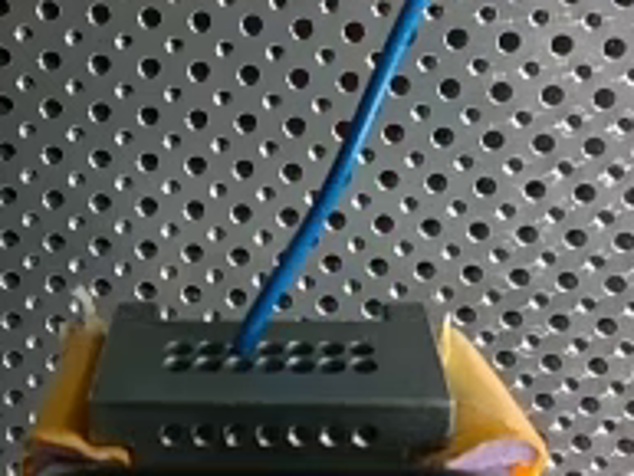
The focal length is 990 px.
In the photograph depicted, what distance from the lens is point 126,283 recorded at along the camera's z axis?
0.43 meters

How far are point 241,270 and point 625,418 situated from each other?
0.612ft

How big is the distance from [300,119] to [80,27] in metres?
0.10

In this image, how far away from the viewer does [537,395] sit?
0.45 meters

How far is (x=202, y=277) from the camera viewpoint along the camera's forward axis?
1.403 feet

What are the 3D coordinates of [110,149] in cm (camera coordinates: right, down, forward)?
(-8.6, -3.7, 40.4)

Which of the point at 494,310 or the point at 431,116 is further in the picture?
the point at 494,310

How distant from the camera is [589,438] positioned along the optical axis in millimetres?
462

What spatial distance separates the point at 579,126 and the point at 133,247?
0.19m

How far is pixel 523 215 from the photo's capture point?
41.7 centimetres

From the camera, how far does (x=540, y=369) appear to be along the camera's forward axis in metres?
0.45

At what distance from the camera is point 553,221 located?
0.42 meters

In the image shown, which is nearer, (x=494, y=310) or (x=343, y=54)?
(x=343, y=54)

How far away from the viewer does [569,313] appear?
436mm

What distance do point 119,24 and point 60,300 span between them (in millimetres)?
127

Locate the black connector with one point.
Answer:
(271, 379)

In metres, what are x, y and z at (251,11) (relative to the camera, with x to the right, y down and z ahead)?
(-0.026, -0.088, 0.382)

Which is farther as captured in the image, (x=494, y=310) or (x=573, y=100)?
(x=494, y=310)
